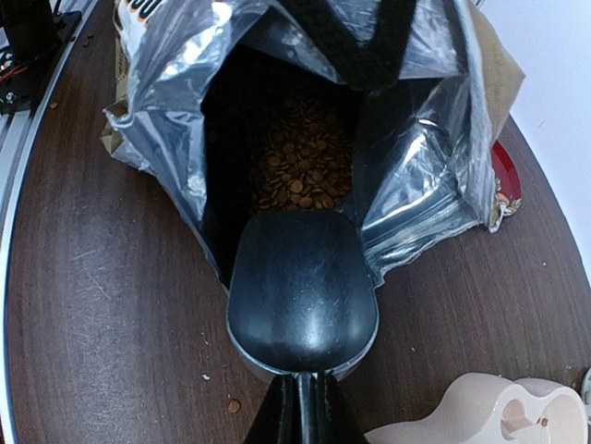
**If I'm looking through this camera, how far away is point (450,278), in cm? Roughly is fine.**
27 cm.

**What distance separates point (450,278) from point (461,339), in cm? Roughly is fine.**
6 cm.

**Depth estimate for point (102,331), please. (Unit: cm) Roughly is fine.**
18 cm.

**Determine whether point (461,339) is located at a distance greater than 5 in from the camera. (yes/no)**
Yes.

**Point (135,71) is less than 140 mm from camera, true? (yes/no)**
Yes.

